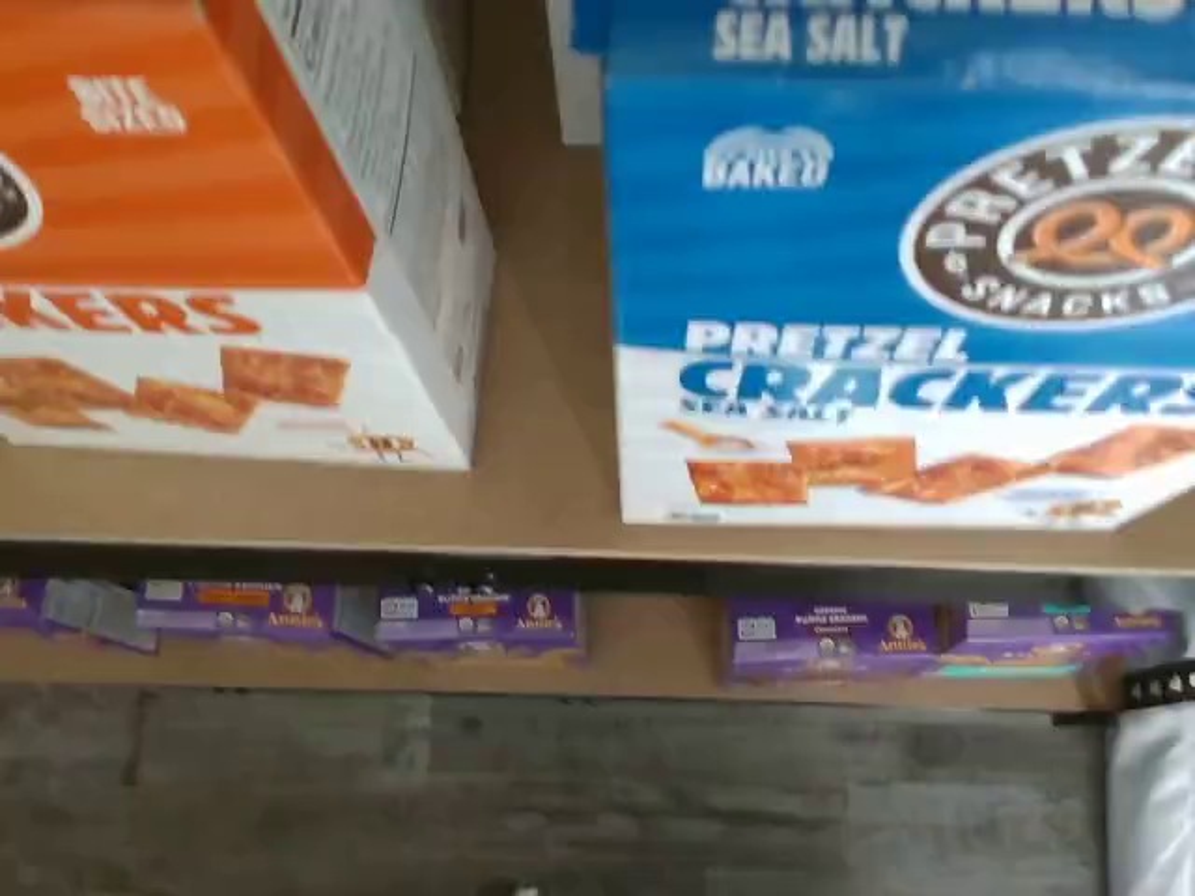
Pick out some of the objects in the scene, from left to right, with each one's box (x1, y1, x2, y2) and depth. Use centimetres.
- orange cracker box: [0, 0, 493, 469], 18.4 cm
- purple snack box: [0, 577, 49, 635], 78.4 cm
- purple snack box: [41, 579, 159, 653], 87.2 cm
- purple snack box: [136, 581, 387, 653], 77.8 cm
- purple snack box: [377, 588, 584, 663], 77.5 cm
- blue pretzel cracker box: [575, 0, 1195, 528], 16.7 cm
- purple snack box: [728, 597, 941, 681], 76.3 cm
- purple snack box: [937, 601, 1182, 678], 76.6 cm

